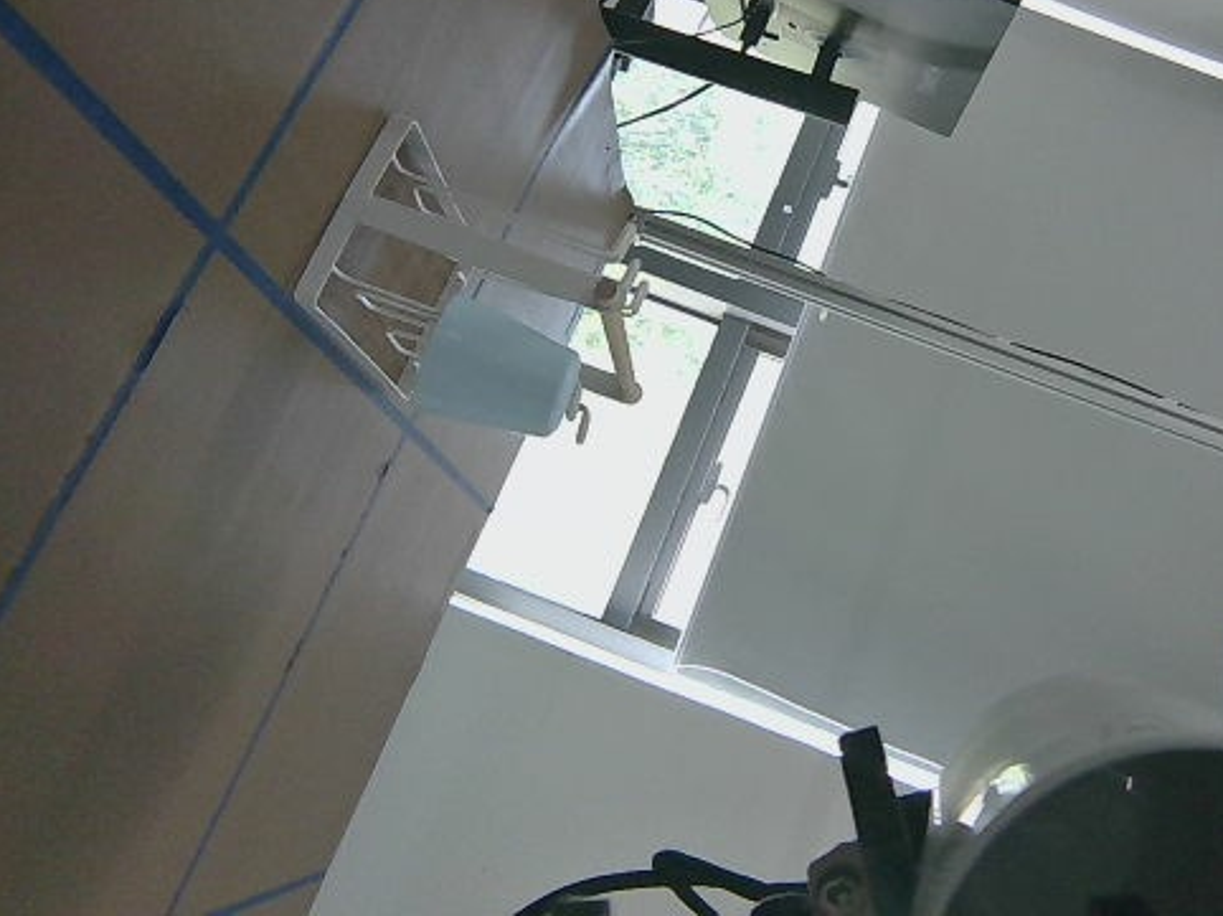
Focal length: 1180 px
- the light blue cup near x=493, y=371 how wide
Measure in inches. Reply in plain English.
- To fit around the light blue cup near x=493, y=371, the fingers should spread 4 in.
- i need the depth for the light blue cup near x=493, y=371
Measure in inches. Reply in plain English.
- The range from the camera to the light blue cup near x=493, y=371 is 27 in.
